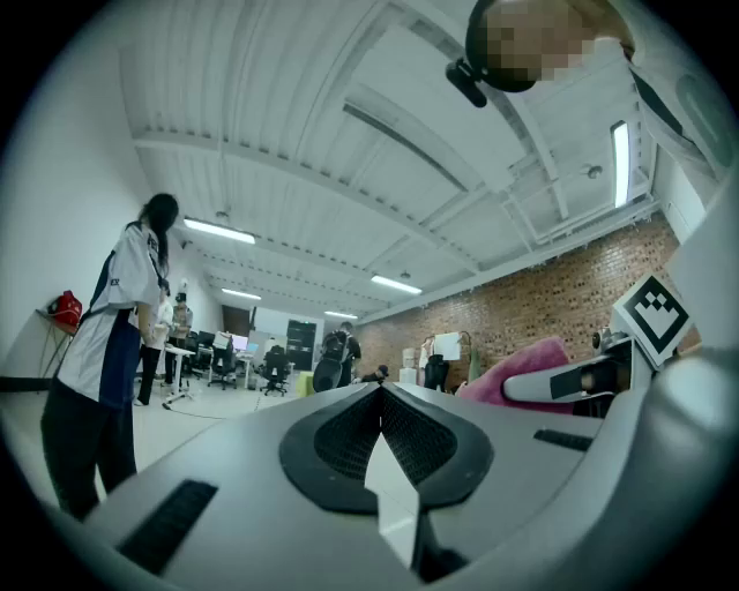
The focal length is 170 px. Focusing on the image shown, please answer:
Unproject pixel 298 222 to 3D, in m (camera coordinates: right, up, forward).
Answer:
(-1.223, 1.137, 2.507)

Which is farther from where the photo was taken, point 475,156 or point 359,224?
point 359,224

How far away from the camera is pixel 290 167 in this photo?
1.543 meters

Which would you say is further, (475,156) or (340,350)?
(340,350)

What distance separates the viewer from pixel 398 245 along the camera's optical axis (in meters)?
2.955

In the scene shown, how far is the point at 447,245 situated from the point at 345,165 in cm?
194.3

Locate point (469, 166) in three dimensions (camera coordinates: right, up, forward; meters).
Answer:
(0.876, 1.189, 1.291)

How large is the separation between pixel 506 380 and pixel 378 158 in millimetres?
2104

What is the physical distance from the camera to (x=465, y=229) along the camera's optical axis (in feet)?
7.922

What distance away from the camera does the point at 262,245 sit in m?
2.827

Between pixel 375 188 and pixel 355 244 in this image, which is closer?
pixel 375 188

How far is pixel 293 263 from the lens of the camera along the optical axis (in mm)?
3727

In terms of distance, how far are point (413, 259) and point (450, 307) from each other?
1.396 metres

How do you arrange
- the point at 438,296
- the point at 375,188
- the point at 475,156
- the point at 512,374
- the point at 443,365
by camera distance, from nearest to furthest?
the point at 512,374
the point at 475,156
the point at 375,188
the point at 443,365
the point at 438,296

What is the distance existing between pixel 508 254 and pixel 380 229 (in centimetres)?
245.9

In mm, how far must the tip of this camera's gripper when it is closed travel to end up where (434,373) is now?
2925

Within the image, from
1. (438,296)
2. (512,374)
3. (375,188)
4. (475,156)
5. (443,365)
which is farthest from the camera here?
(438,296)

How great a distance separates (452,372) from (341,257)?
3250 millimetres

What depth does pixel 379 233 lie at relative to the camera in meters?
2.716

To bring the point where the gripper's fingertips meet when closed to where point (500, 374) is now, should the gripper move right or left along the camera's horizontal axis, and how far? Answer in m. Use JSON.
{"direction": "right", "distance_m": 0.139}

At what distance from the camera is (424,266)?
349.2cm

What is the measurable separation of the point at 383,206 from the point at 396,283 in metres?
1.627

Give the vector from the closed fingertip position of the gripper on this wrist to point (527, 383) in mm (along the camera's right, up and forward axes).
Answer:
(151, -41, 25)

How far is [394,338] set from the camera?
5084mm

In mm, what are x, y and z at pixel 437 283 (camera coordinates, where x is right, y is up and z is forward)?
(1497, 250, 4083)

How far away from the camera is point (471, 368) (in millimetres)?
2506

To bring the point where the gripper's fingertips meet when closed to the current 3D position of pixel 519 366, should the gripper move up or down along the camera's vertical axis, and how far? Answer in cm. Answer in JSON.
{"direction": "down", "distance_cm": 3.0}
